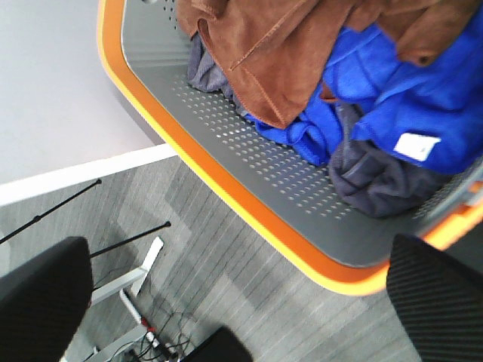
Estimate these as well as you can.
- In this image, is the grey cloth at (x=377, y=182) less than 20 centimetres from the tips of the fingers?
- No
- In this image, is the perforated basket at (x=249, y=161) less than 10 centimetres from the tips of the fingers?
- No
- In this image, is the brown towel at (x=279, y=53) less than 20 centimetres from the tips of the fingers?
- No
